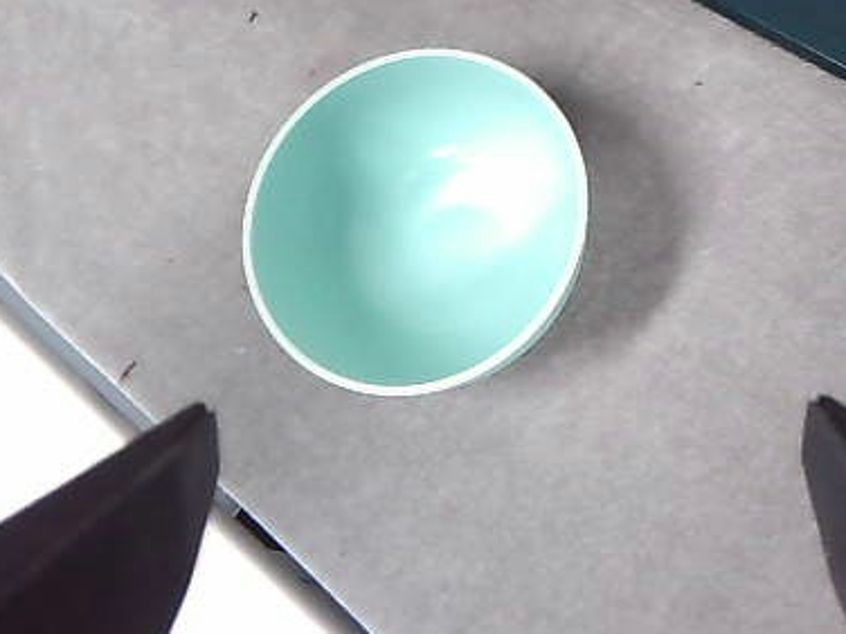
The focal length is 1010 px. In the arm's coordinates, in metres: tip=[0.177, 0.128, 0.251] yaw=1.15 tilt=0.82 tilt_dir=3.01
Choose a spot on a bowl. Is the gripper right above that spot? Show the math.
Bowl: pixel (415, 221)
Going straight down, the gripper lands at: (717, 557)
Gap right in the picture ≈ -0.104 m
Gap up in the picture ≈ 0.121 m
Picture right, in the arm's axes = (cos(yaw), sin(yaw)) = (cos(1.15), sin(1.15)) = (0.408, 0.913)
Picture up, in the arm's axes = (-sin(yaw), cos(yaw)) = (-0.913, 0.408)
Move = gap right * picture right + gap up * picture up = -0.104 * (0.408, 0.913) + 0.121 * (-0.913, 0.408) = (-0.153, -0.046) m
New position = tip + move = (0.177, 0.128) + (-0.153, -0.046) = (0.024, 0.082) m
Length of the move = sqrt((-0.153)^2 + (-0.046)^2) = 0.160 m
Lined up (within 0.02 m)? 0.160 >= 0.02, so no
